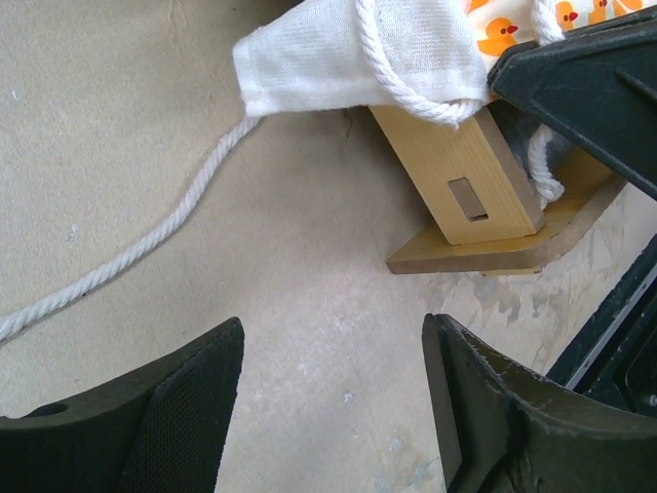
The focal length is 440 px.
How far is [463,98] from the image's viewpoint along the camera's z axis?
0.489 feet

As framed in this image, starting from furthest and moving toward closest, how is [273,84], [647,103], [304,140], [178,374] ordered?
1. [304,140]
2. [273,84]
3. [647,103]
4. [178,374]

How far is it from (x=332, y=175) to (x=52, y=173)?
0.129 m

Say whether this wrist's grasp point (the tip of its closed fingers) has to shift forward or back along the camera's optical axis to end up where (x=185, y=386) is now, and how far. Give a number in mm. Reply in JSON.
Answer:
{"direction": "back", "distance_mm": 50}

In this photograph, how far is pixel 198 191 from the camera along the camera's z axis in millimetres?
212

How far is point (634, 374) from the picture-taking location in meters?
0.338

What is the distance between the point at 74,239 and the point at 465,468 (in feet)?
0.569

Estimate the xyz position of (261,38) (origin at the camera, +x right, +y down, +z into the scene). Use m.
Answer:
(-0.023, -0.071, 0.153)

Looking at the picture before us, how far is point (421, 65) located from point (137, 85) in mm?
132

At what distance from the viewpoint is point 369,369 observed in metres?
0.246

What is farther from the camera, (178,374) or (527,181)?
(527,181)

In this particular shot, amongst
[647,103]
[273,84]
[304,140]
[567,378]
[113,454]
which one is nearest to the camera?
[113,454]

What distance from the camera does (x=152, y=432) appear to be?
8.3 centimetres

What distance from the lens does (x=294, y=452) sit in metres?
0.224

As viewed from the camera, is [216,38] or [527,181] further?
[216,38]

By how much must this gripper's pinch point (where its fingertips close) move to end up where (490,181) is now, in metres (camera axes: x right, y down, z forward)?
(0.061, -0.052, 0.025)

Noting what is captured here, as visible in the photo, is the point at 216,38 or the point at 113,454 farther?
the point at 216,38

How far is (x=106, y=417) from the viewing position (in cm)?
7.0

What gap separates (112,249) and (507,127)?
0.175m

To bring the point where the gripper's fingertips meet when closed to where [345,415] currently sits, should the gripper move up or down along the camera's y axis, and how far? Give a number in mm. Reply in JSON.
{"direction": "down", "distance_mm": 66}

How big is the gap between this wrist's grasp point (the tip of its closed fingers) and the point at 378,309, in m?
0.107

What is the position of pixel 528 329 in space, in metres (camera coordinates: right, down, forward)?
(0.144, 0.060, 0.305)

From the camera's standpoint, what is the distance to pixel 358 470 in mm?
239

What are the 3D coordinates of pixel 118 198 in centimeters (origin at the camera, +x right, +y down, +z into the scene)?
(-9.1, -2.1, 20.0)

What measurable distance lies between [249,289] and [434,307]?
11.7 centimetres

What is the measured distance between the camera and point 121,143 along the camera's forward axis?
7.96 inches

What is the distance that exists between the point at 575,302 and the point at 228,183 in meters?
0.278
